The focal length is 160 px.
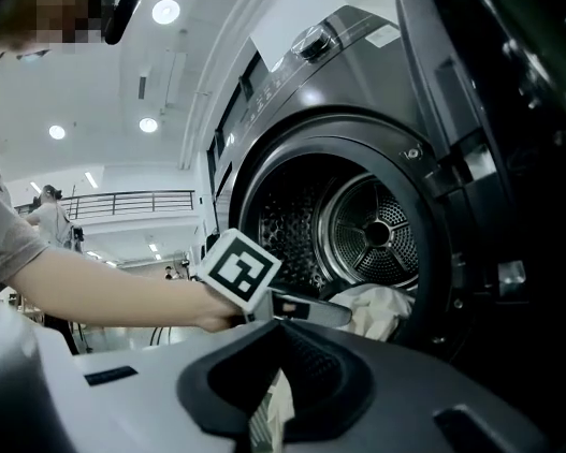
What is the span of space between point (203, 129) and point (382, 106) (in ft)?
17.854

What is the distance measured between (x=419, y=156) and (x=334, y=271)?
0.630 meters

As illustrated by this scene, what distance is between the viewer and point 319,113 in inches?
7.76

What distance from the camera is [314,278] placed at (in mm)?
654

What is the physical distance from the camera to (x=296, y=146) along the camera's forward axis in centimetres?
24.0

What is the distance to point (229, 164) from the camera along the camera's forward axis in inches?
15.91

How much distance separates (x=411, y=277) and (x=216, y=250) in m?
0.627

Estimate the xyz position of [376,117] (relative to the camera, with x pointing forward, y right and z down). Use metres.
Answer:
(0.144, 0.099, -0.118)

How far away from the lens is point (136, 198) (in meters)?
4.048

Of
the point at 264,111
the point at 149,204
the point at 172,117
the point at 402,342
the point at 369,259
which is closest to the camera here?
the point at 402,342

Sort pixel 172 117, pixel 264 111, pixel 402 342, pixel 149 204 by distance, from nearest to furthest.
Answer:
pixel 402 342, pixel 264 111, pixel 172 117, pixel 149 204

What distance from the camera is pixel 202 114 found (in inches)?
150.47

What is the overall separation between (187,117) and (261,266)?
18.683 feet

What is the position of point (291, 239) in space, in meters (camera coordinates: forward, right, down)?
(0.604, 0.032, 0.050)

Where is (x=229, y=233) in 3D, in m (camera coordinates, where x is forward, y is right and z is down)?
(0.168, -0.057, 0.007)

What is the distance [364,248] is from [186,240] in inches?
234.38

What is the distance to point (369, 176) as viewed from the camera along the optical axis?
572mm

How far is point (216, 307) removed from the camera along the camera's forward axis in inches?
6.72

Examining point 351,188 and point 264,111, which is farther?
point 351,188

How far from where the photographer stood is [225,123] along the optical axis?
4018 mm

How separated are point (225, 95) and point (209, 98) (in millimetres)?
524

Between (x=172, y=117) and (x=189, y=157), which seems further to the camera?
(x=189, y=157)

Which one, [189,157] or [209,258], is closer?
[209,258]
